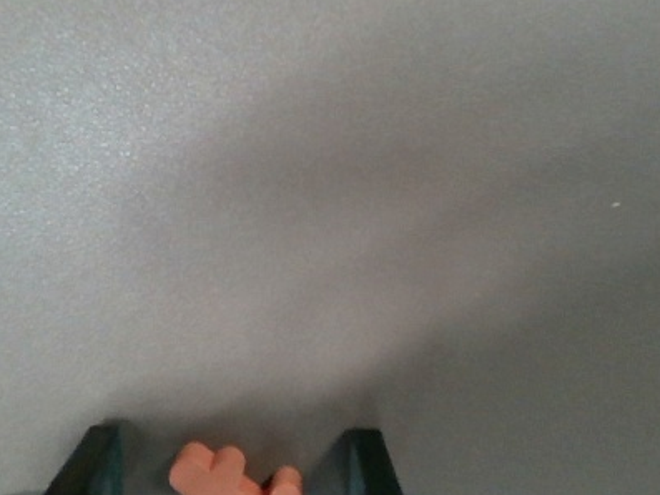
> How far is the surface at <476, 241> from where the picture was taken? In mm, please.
149
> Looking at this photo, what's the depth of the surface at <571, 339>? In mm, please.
153
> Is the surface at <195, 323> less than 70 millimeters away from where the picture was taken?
No.
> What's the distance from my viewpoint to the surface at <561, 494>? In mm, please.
159
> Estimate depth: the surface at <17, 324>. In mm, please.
149
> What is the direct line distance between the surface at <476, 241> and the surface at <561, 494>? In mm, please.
65
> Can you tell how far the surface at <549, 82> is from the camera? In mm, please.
144
